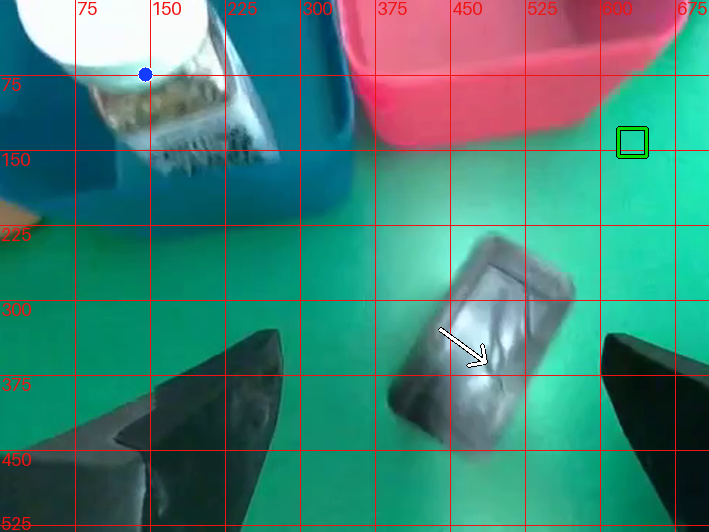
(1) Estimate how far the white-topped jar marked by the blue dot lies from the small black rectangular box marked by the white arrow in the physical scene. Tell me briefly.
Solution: About 11.9 centimetres apart.
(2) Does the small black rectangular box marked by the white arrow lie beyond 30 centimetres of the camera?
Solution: no
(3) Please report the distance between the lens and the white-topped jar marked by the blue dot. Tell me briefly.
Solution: The camera is 13.3 centimetres from the white-topped jar marked by the blue dot.
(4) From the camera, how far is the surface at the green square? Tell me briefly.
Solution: 22.3 centimetres from the camera.
